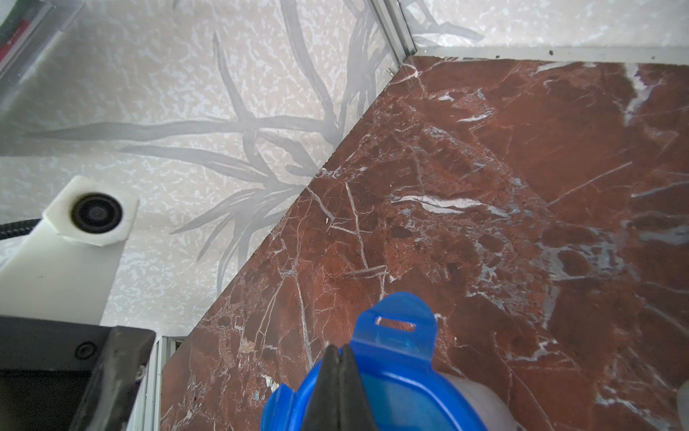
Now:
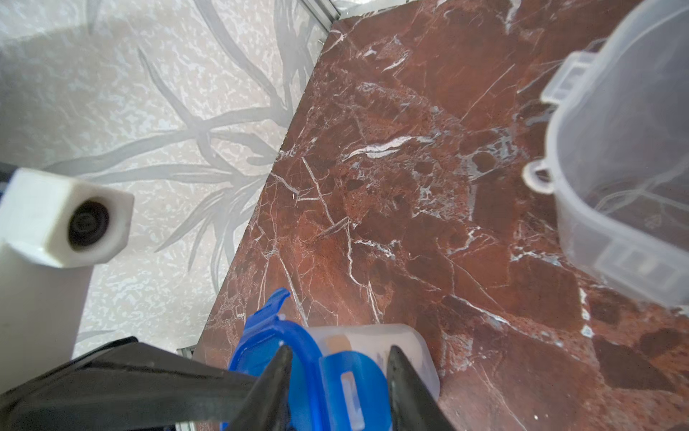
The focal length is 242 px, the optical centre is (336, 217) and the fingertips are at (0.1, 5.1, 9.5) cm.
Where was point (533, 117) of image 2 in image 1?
[651, 233]
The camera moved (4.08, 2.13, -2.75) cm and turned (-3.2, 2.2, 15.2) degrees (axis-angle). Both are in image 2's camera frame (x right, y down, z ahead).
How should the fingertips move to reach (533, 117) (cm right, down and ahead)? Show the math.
Same point in image 1: (651, 233)
Lens distortion: small
With the camera's turn undone = (651, 233) rotated by (3.2, -2.2, -15.2) degrees = (621, 141)
Shift in x = 621 - 533 = 88 px
Pixels from centre = 621 - 336 = 285 px
Depth = (focal length · move right - pixels from centre · move ahead) / shift = (242 · 4.08 - 285 · (-2.75)) / 88 = (987.36 - (-783.75)) / 88 = 1771.11 / 88 = 20.1 cm
Right of the camera ≈ 16.4 cm
Down from the camera ≈ -7.7 cm
Offset = (right, down, depth) - fingertips = (16.4, -7.7, 20.1) - (0.1, 5.1, 9.5) = (16.3, -12.8, 10.6) cm
Between the fingers? no
